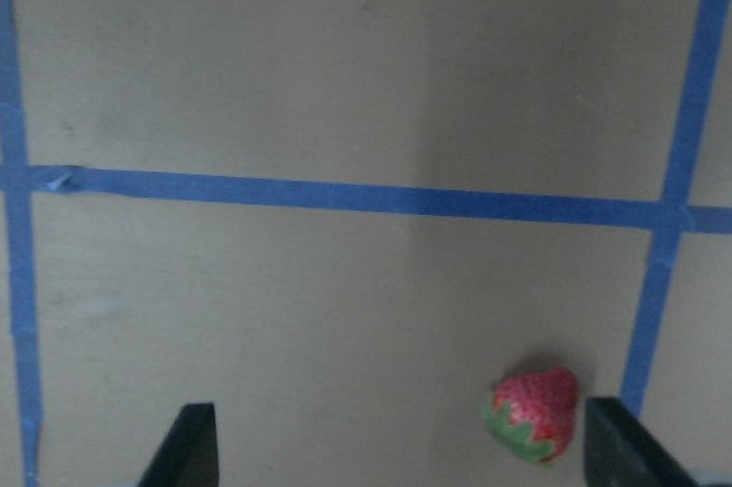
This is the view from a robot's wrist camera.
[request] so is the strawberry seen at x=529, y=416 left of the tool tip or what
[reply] No
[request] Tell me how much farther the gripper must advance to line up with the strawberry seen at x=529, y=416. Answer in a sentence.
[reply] Looking down the gripper's axis, the fingertips are behind the strawberry seen at x=529, y=416 by 1.8 in.
